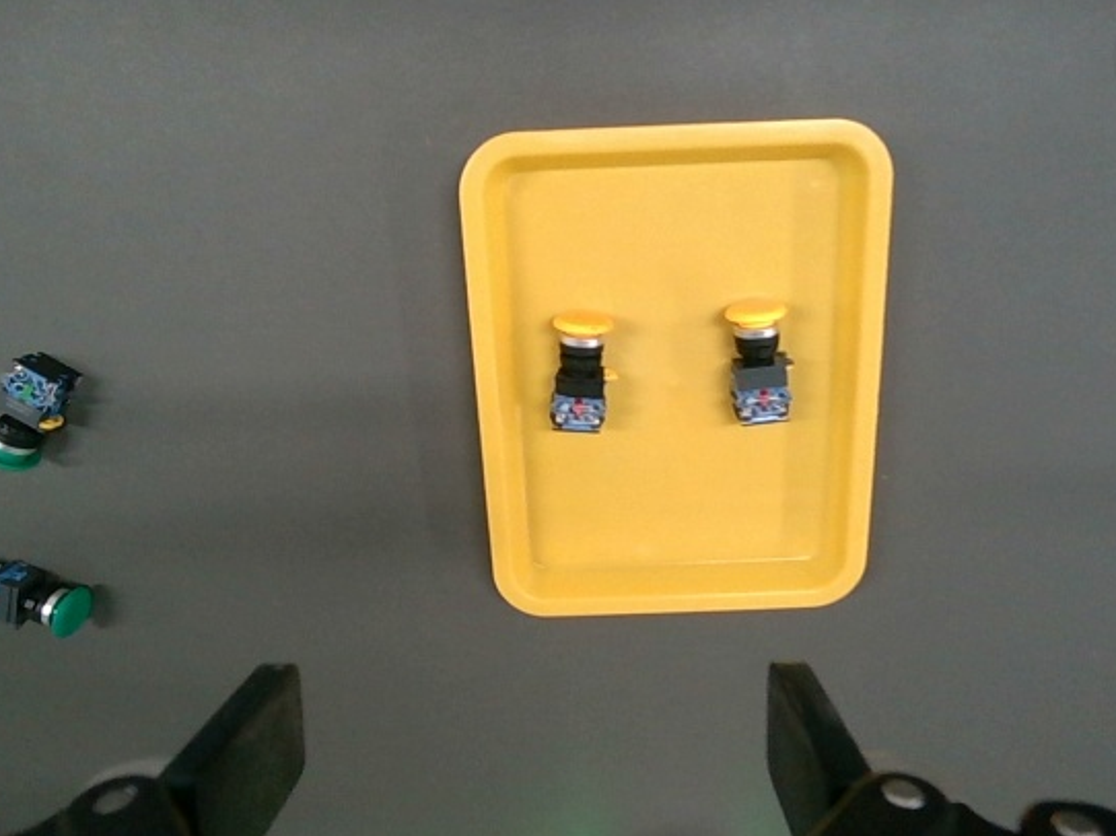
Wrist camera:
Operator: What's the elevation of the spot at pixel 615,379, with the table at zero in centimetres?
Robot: 1.5 centimetres
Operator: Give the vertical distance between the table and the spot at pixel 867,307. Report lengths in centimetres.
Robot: 3.0 centimetres
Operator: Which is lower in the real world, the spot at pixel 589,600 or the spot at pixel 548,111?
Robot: the spot at pixel 548,111
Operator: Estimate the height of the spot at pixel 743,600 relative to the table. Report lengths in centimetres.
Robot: 2.4 centimetres
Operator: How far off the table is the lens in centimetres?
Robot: 53.9 centimetres
